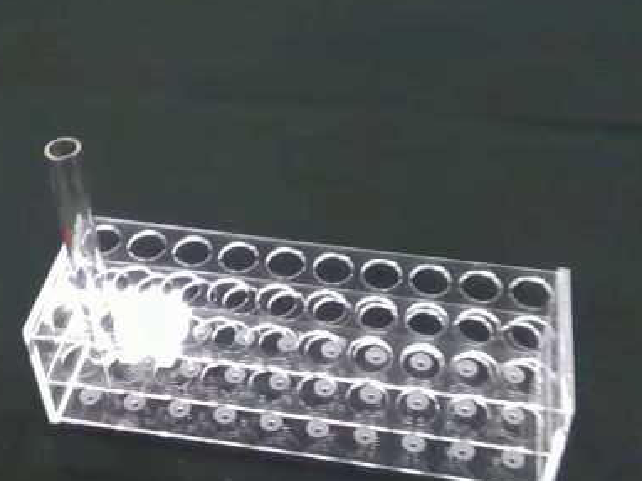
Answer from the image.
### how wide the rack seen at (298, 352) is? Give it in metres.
Roughly 0.104 m

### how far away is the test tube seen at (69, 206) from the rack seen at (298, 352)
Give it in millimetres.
Roughly 138 mm

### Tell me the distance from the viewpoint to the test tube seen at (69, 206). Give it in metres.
Roughly 0.468 m

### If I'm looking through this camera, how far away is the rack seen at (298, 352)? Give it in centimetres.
Roughly 51.5 cm

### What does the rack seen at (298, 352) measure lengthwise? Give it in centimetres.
Roughly 24.8 cm

